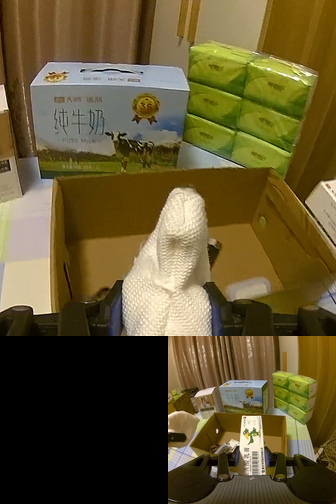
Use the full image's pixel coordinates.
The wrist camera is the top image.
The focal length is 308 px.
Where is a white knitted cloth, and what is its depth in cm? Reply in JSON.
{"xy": [175, 265], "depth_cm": 12.1}
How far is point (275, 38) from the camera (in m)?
0.578
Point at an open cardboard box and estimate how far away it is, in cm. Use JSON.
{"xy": [120, 209], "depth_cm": 44.3}
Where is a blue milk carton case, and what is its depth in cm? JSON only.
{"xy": [109, 120], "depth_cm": 50.2}
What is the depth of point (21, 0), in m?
0.913
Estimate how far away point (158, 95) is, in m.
0.478
